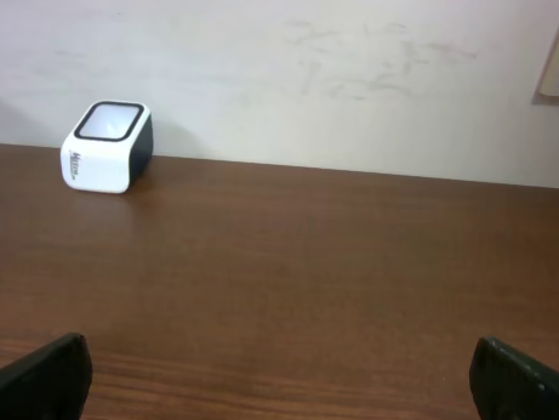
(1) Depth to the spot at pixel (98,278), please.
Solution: About 36.8 cm.
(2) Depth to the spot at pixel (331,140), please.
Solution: About 61.3 cm.
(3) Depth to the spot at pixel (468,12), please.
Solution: About 51.9 cm.
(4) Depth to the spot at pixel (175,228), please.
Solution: About 45.1 cm.
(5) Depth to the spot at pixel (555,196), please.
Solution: About 60.0 cm.
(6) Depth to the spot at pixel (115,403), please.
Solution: About 26.0 cm.
